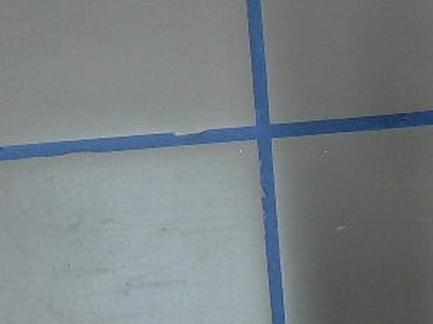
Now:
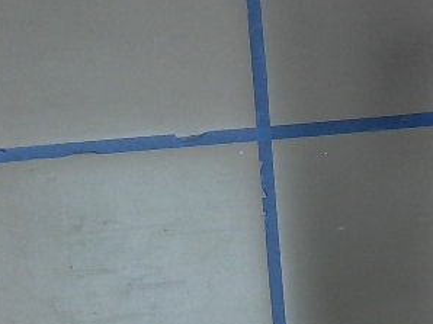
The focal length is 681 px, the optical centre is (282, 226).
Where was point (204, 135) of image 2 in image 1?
[203, 134]
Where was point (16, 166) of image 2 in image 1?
[14, 164]
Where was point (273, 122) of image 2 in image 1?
[273, 121]
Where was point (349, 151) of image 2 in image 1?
[349, 150]
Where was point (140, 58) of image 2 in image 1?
[138, 56]
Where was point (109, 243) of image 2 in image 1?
[108, 242]
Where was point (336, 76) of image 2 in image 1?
[336, 74]
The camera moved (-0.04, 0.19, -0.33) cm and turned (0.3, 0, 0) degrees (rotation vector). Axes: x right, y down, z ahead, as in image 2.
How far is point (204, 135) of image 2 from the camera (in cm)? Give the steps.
Match in image 1: (203, 134)
Lens distortion: small
With the camera's turn undone = (203, 134) rotated by (-0.3, 0, 0) degrees = (203, 138)
Disparity in y = 138 - 135 = 3 px, too small to triangulate
Depth ~ 48.6 cm
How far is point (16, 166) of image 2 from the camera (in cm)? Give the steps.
Match in image 1: (14, 164)
Lens distortion: small
With the camera's turn undone = (14, 164) rotated by (-0.3, 0, 0) degrees = (14, 168)
Disparity in x = 14 - 16 = -2 px, too small to triangulate
Depth ~ 49.0 cm
